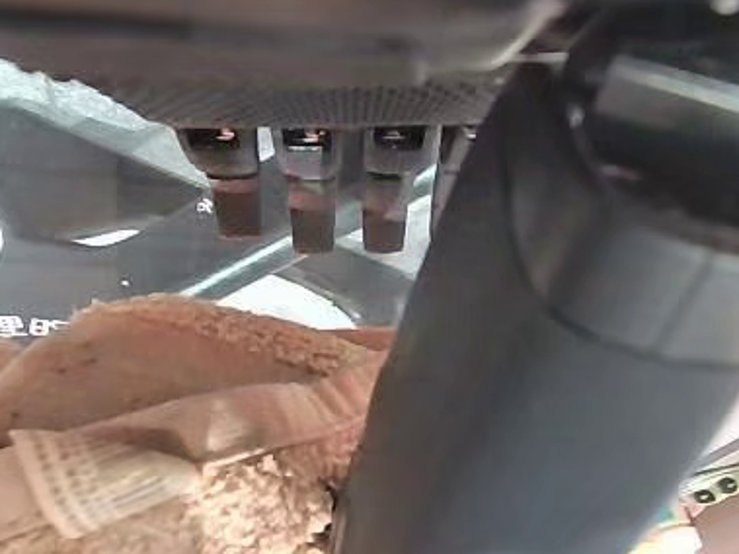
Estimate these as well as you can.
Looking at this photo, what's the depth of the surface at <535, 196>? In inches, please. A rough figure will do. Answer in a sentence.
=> The surface at <535, 196> lies at roughly 3 in from the camera.
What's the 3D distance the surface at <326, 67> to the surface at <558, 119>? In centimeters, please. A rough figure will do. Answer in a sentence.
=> The distance from the surface at <326, 67> to the surface at <558, 119> is 3 cm.
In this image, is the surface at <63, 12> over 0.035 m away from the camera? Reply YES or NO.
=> YES
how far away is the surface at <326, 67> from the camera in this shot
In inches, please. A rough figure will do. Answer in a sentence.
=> Relative to the camera, the surface at <326, 67> sits at a depth of 3 in.
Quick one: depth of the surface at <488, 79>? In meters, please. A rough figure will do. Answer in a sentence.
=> Relative to the camera, the surface at <488, 79> sits at a depth of 0.07 m.
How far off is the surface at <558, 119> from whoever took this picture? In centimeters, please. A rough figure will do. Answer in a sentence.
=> The distance from the camera to the surface at <558, 119> is 7 cm.
